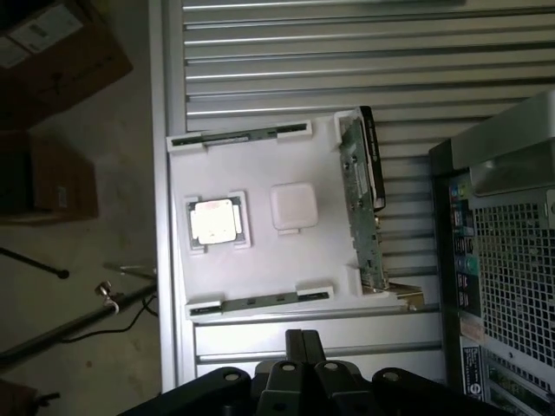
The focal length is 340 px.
What's the camera's distance to the processor chip located at column 213, row 220?
=> 34.3cm.
What's the camera's distance to the spot at pixel column 452, row 140?
=> 30.9cm.
What's the camera's distance to the white square block located at column 293, row 206?
=> 21.3cm.
What's the camera's distance to the expansion card located at column 362, row 208?
=> 30.2cm.
What's the camera's distance to the white parts tray located at column 260, row 269?
=> 35.3cm.
What's the camera's distance to the ram located at column 247, row 134?
=> 34.4cm.
The spot at pixel column 166, row 122 is how far from the camera?
=> 37.1cm.
What's the distance to the ribbed aluminium bench located at column 347, row 52 from the camera position?
=> 37.5cm.
